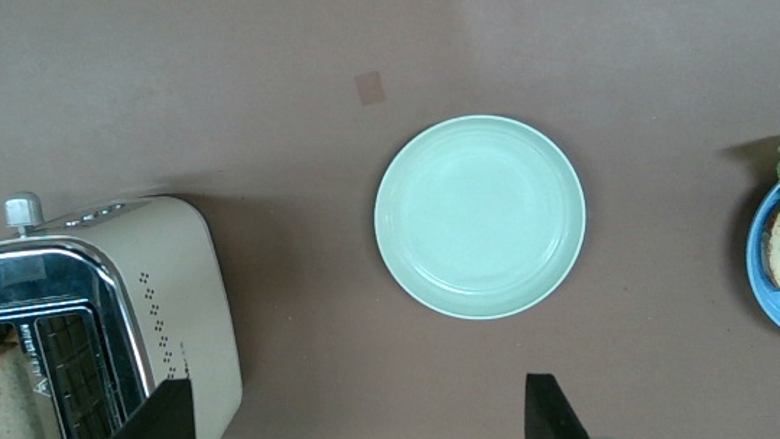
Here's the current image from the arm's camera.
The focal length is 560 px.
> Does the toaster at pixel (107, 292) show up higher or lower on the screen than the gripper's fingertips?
Higher.
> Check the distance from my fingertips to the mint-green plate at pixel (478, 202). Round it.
39 cm.
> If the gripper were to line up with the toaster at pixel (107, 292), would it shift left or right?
Left.
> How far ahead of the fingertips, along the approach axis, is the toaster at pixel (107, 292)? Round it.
22 cm.
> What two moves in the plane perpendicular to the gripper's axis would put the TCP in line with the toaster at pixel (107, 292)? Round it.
Left: 20 cm / down: 4 cm.
